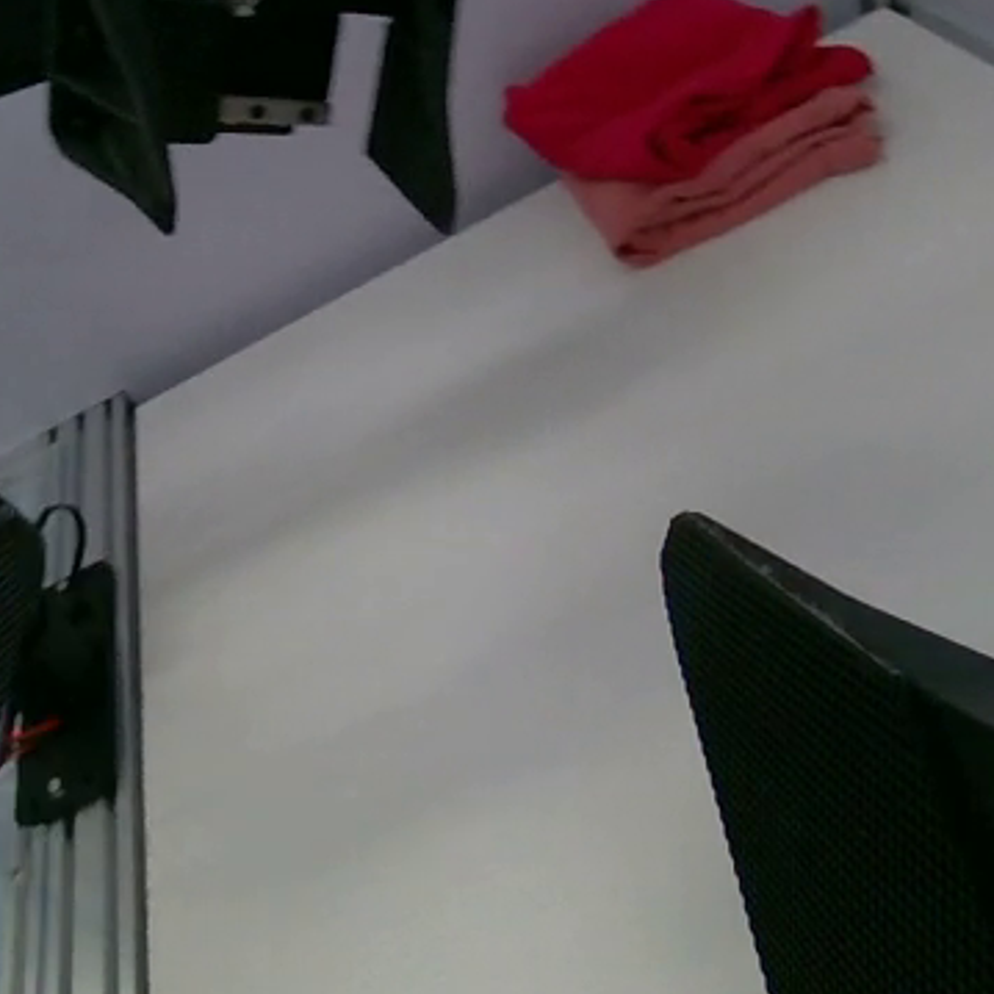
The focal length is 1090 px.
Query: how wide would u say the cloth at x=674, y=81 is
(A) 206mm
(B) 1157mm
(C) 651mm
(D) 367mm
Result: (A)
